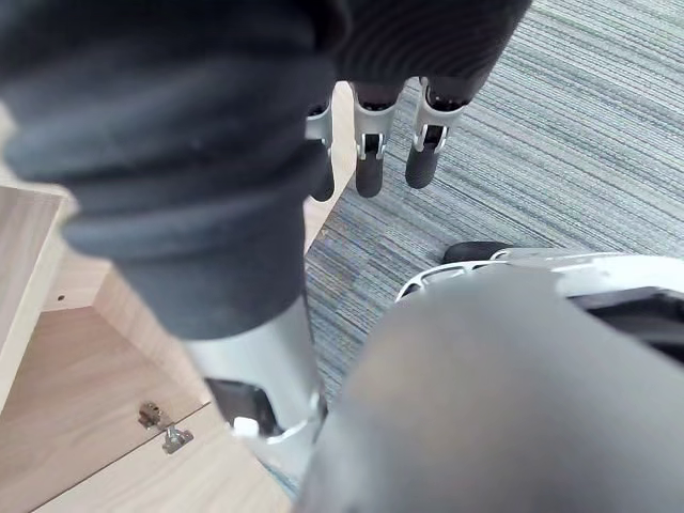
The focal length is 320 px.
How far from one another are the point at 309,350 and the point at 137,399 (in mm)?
652

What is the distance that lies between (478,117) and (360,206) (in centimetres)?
25.5

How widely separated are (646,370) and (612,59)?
0.671m

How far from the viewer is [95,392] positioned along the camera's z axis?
1.799ft

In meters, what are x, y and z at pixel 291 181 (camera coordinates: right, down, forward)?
(-0.007, -0.014, 0.053)

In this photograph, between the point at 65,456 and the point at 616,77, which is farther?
the point at 616,77

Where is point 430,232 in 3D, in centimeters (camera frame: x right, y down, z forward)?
(18.1, -6.7, 59.4)

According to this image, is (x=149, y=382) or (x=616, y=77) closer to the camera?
(x=616, y=77)

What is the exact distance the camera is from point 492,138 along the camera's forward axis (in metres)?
0.561

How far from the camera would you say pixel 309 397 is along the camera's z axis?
0.076 metres

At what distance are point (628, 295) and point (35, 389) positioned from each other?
709mm

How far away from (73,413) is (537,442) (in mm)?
636

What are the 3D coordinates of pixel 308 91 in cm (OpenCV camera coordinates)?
(-0.4, -2.9, 5.3)

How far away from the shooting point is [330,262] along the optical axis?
0.653 m

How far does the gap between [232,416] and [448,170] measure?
0.600 meters

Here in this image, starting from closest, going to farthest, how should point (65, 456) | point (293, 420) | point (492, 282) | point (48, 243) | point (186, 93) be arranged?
point (186, 93) < point (293, 420) < point (492, 282) < point (48, 243) < point (65, 456)

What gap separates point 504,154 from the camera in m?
0.555

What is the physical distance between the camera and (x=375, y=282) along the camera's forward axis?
627 mm

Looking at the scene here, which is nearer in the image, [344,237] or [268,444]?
[268,444]

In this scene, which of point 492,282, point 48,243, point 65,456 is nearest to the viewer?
point 492,282

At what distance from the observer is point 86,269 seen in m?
0.666

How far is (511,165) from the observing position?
55.3cm

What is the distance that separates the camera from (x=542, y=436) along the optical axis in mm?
89
